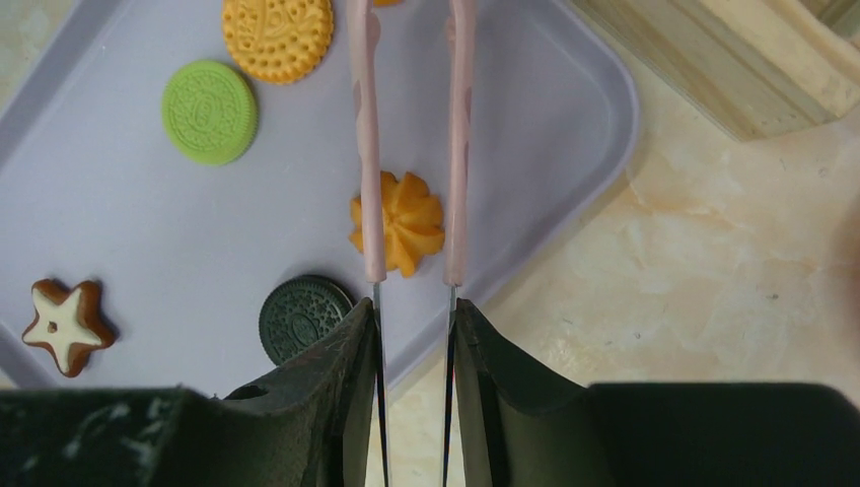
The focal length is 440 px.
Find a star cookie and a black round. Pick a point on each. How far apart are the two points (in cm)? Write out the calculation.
Star cookie: at (67, 330), depth ≈ 21.4 cm
Black round: at (308, 303), depth ≈ 19.2 cm
Gap in the image plane ≈ 12.7 cm
Depth gap = 21.4 − 19.2 = 2.2 cm
Total distance = √(gap in the image plane² + depth gap²) = √(12.7² + 2.2²) = 12.9 cm
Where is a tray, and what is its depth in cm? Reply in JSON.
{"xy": [189, 233], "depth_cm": 21.0}
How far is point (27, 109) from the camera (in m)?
0.215
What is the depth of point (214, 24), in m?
0.196
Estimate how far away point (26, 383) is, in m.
0.227
